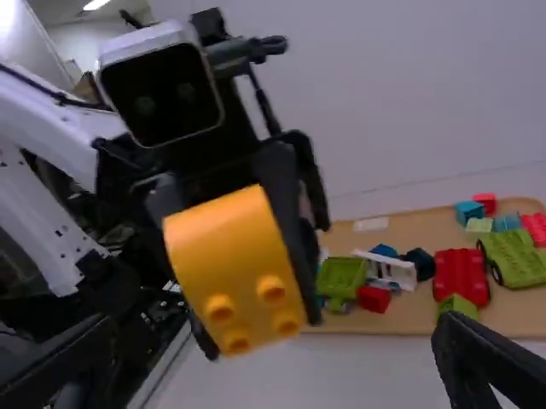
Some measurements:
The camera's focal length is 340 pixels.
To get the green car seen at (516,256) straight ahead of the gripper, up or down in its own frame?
down
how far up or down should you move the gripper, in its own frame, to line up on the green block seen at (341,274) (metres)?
down by 0.227
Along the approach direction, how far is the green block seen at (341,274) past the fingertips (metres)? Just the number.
0.327
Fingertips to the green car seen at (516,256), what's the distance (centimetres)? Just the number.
44.2
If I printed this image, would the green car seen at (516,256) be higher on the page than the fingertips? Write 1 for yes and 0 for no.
1
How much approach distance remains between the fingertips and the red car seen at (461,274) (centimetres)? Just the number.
27.0
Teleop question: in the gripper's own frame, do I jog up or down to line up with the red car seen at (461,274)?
down
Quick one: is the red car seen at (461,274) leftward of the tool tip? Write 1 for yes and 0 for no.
0
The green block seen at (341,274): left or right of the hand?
right
